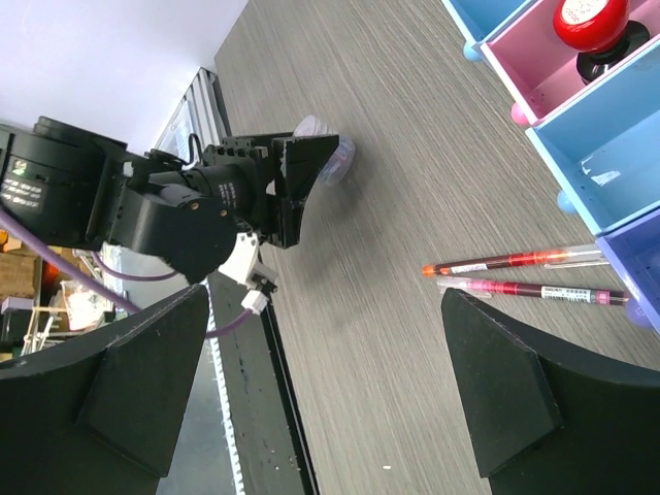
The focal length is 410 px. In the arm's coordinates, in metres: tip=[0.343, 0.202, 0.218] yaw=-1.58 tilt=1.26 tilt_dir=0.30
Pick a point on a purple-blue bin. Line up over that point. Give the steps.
Purple-blue bin: pixel (631, 248)
Where the gripper would land: (521, 325)
Offset right in the image ~ 0.078 m
Offset up in the image ~ 0.038 m
Image right, in the arm's axes = (cos(yaw), sin(yaw)) = (cos(-1.58), sin(-1.58)) = (-0.009, -1.000)
Image up, in the arm's axes = (-sin(yaw), cos(yaw)) = (1.000, -0.009)
Move = offset right * image right + offset up * image up = 0.078 * (-0.009, -1.000) + 0.038 * (1.000, -0.009) = (0.037, -0.078) m
Goal = tip + move = (0.343, 0.202) + (0.037, -0.078) = (0.380, 0.124) m
Distance to move = sqrt(0.037**2 + (-0.078)**2) = 0.086 m
Lined up already (within 0.02 m)? 0.086 >= 0.02, so no
